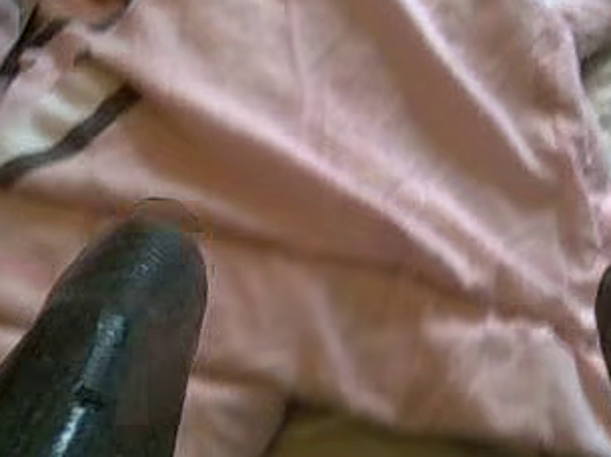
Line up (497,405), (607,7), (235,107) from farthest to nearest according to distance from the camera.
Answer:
(607,7) > (235,107) > (497,405)

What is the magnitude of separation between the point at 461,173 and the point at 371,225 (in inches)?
2.24

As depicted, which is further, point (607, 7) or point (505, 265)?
point (607, 7)

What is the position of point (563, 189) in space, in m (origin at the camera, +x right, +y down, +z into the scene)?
(0.106, -0.016, 0.330)

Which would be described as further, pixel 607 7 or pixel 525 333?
pixel 607 7

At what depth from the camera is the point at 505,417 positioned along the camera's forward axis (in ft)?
0.900

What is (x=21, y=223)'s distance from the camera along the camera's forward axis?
0.304 meters

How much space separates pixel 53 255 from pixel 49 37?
6.74 inches

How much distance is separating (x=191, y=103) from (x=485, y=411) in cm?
16.0

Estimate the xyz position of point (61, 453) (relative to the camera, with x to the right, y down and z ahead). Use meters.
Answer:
(-0.018, 0.017, 0.061)

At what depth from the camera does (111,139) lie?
32.3 centimetres

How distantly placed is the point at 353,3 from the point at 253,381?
179 mm

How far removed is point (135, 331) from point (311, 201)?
22.8 centimetres

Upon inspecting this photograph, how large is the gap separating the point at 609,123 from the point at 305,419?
0.788ft

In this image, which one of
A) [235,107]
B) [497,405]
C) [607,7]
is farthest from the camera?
[607,7]

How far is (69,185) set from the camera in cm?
30.9

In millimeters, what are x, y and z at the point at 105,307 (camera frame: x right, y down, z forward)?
(-19, 7, 76)

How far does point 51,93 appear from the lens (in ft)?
1.125

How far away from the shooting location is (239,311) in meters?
0.291

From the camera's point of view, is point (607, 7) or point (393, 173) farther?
point (607, 7)

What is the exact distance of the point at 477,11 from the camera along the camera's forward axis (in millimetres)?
368

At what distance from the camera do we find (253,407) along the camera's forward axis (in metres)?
0.281

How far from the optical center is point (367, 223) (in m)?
0.299
